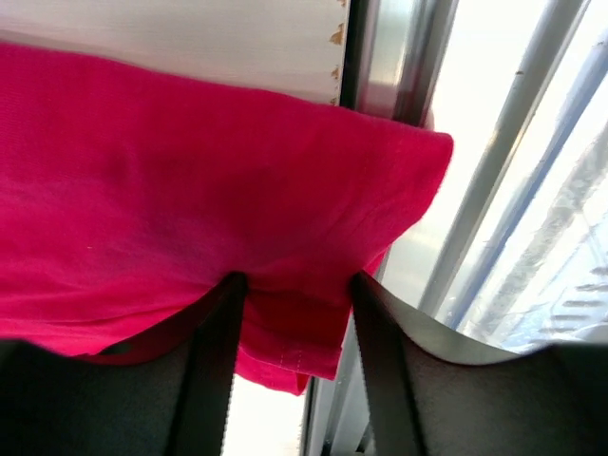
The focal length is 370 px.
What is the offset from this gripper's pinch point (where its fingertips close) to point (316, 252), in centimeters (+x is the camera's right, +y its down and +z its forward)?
(0.7, -1.1, -2.9)

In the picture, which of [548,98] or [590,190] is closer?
[548,98]

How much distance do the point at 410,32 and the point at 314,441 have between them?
0.315 metres

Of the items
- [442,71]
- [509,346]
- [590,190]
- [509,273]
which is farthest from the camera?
[509,346]

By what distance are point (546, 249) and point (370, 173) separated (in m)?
0.084

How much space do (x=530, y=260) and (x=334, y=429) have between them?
0.704 feet

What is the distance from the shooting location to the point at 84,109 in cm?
9.7

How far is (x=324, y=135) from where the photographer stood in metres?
0.100

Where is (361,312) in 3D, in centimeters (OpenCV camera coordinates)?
(1.8, 2.7, 12.1)

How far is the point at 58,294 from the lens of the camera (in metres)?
0.142

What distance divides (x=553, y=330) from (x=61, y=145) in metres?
0.213

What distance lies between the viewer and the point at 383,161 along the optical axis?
3.97 inches

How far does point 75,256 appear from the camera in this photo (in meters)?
0.128

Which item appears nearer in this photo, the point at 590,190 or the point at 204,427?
the point at 204,427

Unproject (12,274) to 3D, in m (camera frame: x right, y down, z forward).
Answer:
(-0.107, 0.016, 0.136)

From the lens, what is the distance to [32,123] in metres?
0.098

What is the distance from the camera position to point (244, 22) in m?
0.087

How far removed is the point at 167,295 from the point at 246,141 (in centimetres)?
7.6

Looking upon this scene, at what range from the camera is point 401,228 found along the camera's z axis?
11.5 cm

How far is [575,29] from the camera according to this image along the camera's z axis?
87 mm

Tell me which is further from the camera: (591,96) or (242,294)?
(242,294)

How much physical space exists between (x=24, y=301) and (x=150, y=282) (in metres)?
0.054

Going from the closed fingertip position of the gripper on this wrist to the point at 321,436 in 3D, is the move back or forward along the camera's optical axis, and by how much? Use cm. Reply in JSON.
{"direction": "forward", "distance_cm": 15.0}

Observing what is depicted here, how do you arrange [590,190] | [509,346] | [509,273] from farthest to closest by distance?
[509,346] > [509,273] > [590,190]

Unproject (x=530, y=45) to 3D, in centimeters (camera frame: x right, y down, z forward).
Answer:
(5.4, -4.5, 8.9)

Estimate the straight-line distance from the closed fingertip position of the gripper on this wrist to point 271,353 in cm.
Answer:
3.2

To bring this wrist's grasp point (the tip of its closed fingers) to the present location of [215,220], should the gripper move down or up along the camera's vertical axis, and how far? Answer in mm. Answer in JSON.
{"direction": "up", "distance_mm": 21}
